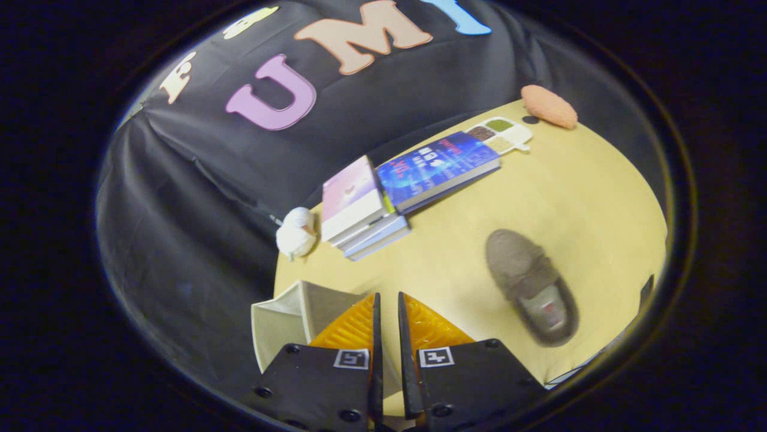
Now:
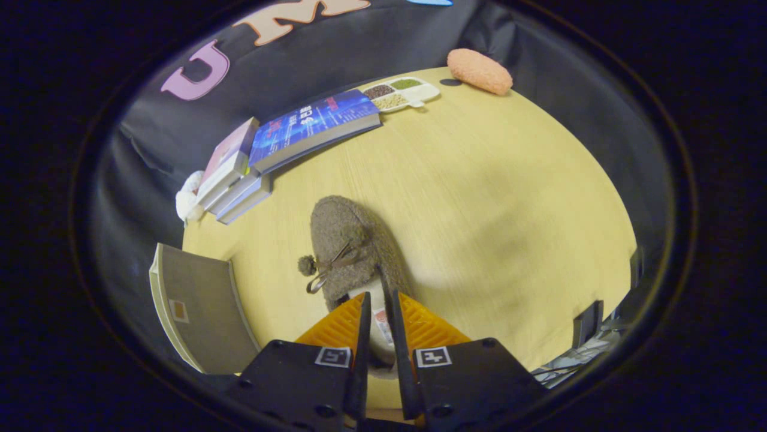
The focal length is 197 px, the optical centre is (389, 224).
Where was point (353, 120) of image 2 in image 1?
[483, 164]
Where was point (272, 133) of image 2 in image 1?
[403, 173]
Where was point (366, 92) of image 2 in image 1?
[470, 133]
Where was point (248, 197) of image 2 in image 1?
[389, 234]
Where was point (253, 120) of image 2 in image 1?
[366, 158]
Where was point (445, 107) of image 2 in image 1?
[539, 147]
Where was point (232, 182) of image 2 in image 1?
[374, 220]
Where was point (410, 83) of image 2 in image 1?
[502, 124]
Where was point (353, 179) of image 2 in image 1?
[497, 216]
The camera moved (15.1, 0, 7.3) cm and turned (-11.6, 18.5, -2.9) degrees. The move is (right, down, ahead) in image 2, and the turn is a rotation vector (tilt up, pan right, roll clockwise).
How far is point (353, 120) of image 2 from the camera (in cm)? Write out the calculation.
Same point in image 1: (483, 164)
Lens distortion: too large to triangulate
Depth ≈ 30.7 cm
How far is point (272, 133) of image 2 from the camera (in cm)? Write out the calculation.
Same point in image 1: (403, 173)
Lens distortion: too large to triangulate
Depth ≈ 32.4 cm
